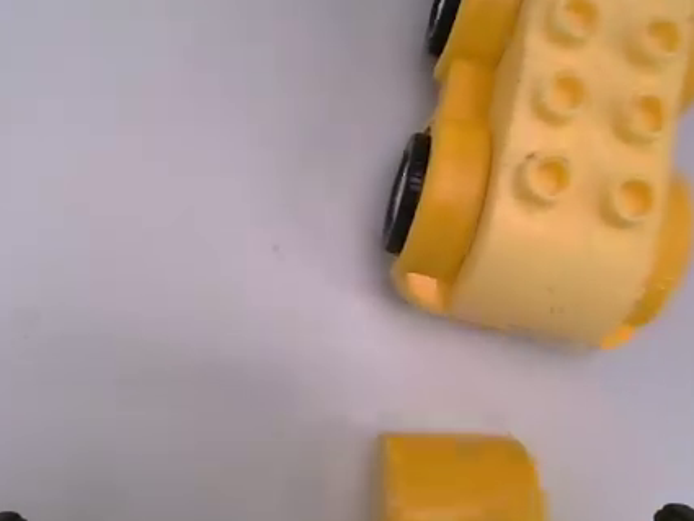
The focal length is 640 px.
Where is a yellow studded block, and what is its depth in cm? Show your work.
Location: (551, 229)
Endpoints: (442, 91), (674, 143)
Apparent span = √((674 − 442)² + (143 − 91)²) = 238 px
Physical span ≈ 4.6 cm
Distance = focal length × physical span ÷ apparent span = 640 × 4.6 ÷ 238 = 12.4 cm
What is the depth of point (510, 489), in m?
0.129
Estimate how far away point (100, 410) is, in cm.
14.2
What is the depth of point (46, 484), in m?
0.139
